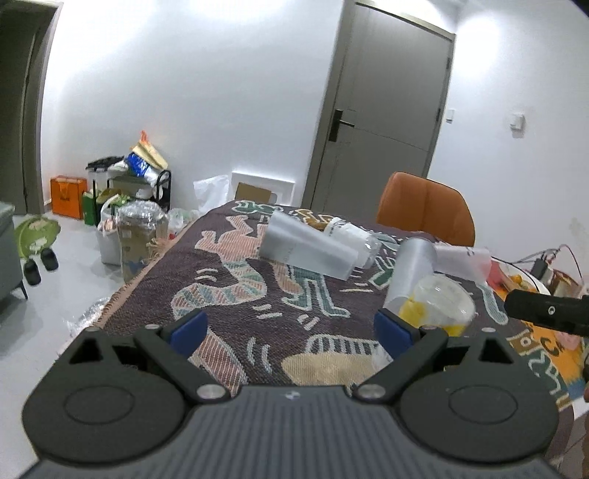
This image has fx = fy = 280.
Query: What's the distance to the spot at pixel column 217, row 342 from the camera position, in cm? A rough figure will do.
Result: About 27 centimetres.
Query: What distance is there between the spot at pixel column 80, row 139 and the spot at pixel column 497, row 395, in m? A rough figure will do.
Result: About 2.64 metres.
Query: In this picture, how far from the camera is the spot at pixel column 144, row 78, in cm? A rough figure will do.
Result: About 153 centimetres.
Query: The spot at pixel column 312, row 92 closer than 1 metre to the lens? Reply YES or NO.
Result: NO.
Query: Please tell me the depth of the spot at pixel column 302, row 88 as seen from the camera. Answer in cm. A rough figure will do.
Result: About 161 centimetres.
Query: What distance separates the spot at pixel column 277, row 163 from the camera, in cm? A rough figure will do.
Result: About 183 centimetres.
